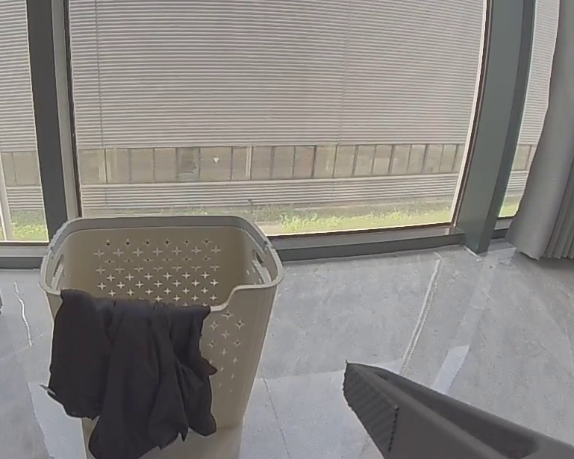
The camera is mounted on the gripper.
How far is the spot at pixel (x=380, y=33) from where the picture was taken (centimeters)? It's roughly 118.0 cm from the lens.
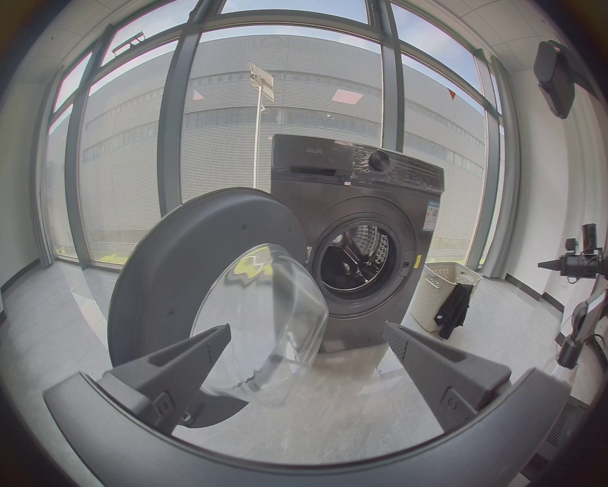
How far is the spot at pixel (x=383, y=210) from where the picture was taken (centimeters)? It's roughly 47.8 cm from the lens.
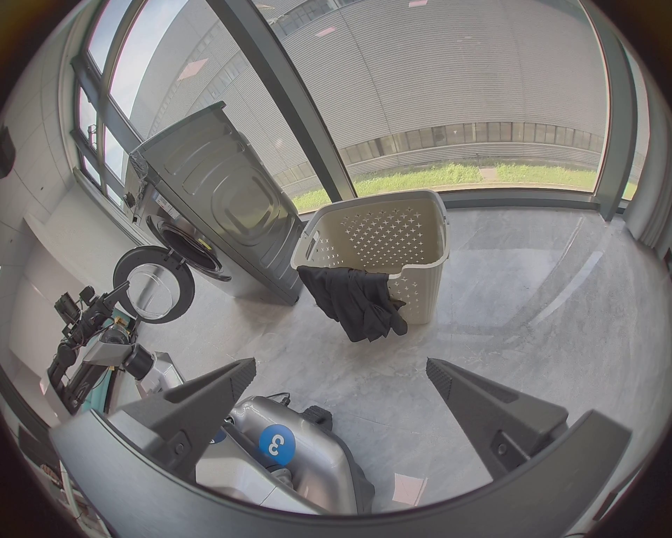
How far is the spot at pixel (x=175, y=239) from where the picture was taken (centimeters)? It's roughly 69.7 cm from the lens.
